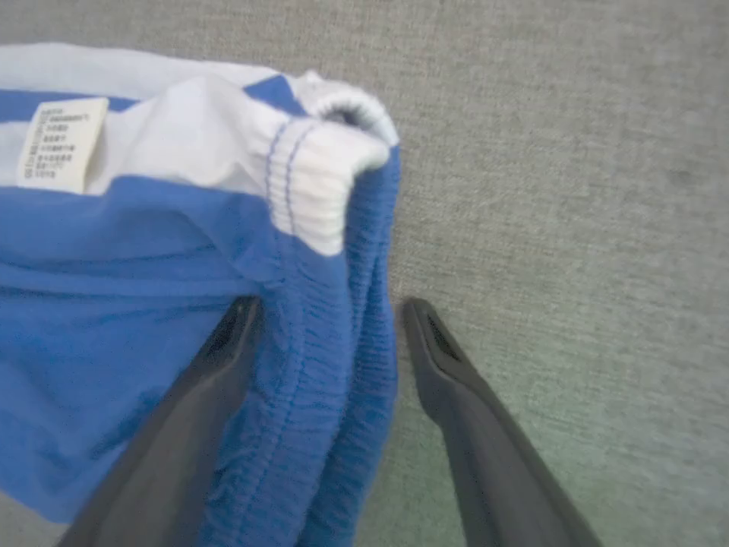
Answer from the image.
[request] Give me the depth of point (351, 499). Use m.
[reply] As far as I can tell, point (351, 499) is 0.10 m from the camera.
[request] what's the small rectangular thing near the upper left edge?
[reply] a white tag with printed text
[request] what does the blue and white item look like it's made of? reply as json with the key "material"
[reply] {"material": "fabric"}
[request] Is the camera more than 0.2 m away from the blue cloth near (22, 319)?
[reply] No
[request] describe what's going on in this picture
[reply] a folded blue and white piece of fabric lies on a plain greyish surface, taking up the left side of the view. two dark gripper fingers reach in from the bottom, one over the fabric and one just to the right of it. the right side of the surface is empty.
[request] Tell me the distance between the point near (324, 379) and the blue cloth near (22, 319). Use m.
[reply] Between the point near (324, 379) and the blue cloth near (22, 319), the distance is 0.10 m.
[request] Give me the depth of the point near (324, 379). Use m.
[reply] The z-distance from the camera to the point near (324, 379) is 0.09 m.
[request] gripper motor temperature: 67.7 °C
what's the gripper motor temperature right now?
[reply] 67.7 °C
